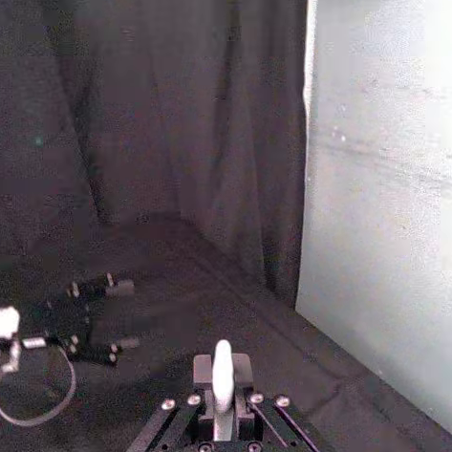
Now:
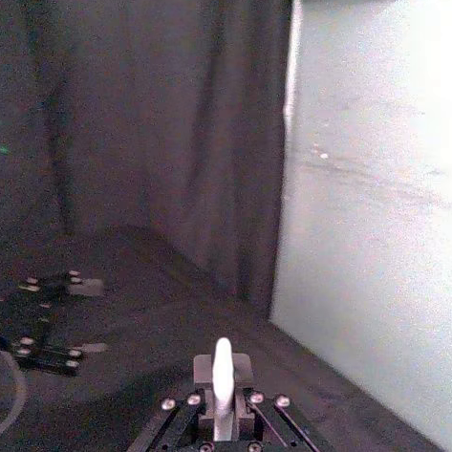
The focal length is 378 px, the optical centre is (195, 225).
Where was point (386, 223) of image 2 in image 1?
[405, 204]
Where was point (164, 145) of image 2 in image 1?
[186, 136]
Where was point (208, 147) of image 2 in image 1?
[229, 135]
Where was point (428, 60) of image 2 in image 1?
[447, 43]
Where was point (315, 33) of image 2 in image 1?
[333, 14]
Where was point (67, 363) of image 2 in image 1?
[108, 356]
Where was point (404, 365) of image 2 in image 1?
[423, 338]
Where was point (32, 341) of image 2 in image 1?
[79, 341]
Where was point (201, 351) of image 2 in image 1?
[225, 336]
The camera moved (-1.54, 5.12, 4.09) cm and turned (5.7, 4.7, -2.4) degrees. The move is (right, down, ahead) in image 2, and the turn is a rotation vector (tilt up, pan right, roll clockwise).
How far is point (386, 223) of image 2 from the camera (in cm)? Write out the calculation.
In image 1: (405, 204)
Lens distortion: small
Corrected for the turn = (405, 204) rotated by (-5.7, -4.7, 2.4) degrees = (366, 250)
Shift in y = 250 - 223 = 27 px
Pixels from centre = 250 - 225 = 25 px
Depth = (focal length × move down - pixels from centre × move ahead) / shift = (378 × 5.12 - 25 × 4.09) / 27 = (1935.36 - 102.25) / 27 = 1833.11 / 27 = 67.9 cm
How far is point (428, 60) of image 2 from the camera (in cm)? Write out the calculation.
In image 1: (447, 43)
Lens distortion: small
Corrected for the turn = (447, 43) rotated by (-5.7, -4.7, 2.4) degrees = (402, 104)
Shift in y = 104 - 60 = 44 px
Pixels from centre = 104 - 225 = -121 px
Depth = (focal length × move down - pixels from centre × move ahead) / shift = (378 × 5.12 - (-121) × 4.09) / 44 = (1935.36 - (-494.89)) / 44 = 2430.25 / 44 = 55.2 cm
